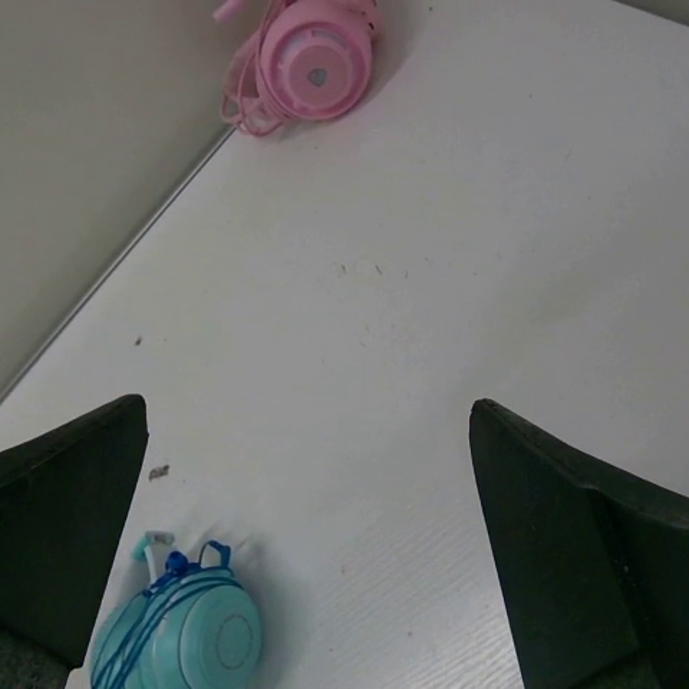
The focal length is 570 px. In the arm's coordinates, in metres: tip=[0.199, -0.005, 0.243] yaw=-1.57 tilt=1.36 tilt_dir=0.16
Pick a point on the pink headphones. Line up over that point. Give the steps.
Pink headphones: at (303, 68)
Spot straight below the gripper: (567, 513)
Gap right in the picture ≈ -0.145 m
Gap up in the picture ≈ 0.394 m
Picture right, in the arm's axes = (cos(yaw), sin(yaw)) = (cos(-1.57), sin(-1.57)) = (0.001, -1.000)
Picture up, in the arm's axes = (-sin(yaw), cos(yaw)) = (1.000, 0.001)
Move = gap right × picture right + gap up × picture up = -0.145 × (0.001, -1.000) + 0.394 × (1.000, 0.001) = (0.394, 0.145) m
New position = tip + move = (0.199, -0.005) + (0.394, 0.145) = (0.593, 0.140) m
Length of the move = √(0.394² + 0.145²) = 0.420 m
Lined up before moving (within 0.02 m)? 0.420 ≥ 0.02, so no
